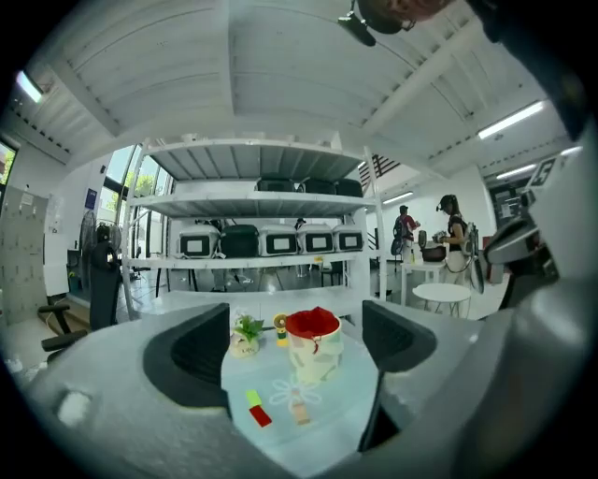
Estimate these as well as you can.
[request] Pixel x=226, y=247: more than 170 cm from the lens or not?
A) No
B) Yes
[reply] A
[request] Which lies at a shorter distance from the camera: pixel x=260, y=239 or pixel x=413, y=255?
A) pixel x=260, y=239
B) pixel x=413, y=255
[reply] A
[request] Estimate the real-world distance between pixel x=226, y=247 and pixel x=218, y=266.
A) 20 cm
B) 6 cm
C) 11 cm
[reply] A
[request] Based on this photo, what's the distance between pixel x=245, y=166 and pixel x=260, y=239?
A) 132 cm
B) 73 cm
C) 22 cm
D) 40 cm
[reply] B
